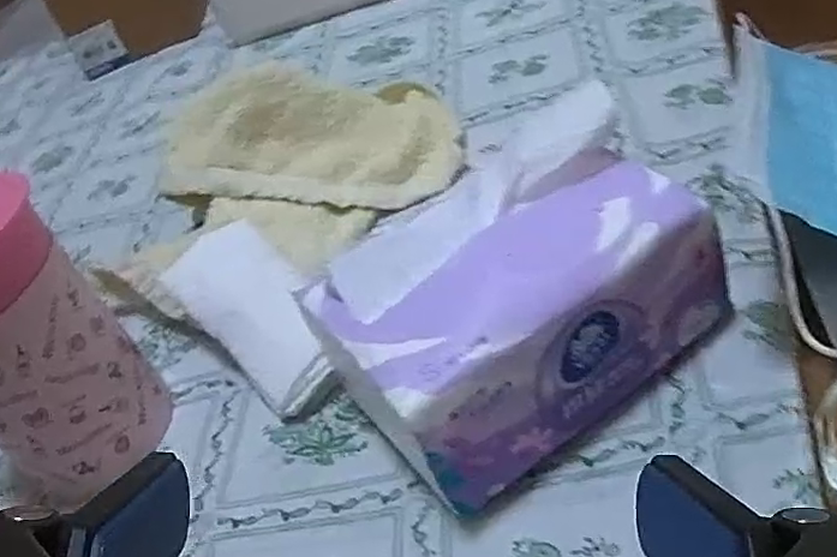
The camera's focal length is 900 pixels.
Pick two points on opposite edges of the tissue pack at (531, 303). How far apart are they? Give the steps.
Actual size ≈ 10.2 cm
Opposite edges: (447, 193), (615, 413)
Size in pixels = √((615 − 447)² + (413 − 193)²) = 277 px
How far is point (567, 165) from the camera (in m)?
0.318
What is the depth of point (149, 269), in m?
0.471
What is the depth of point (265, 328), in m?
0.392
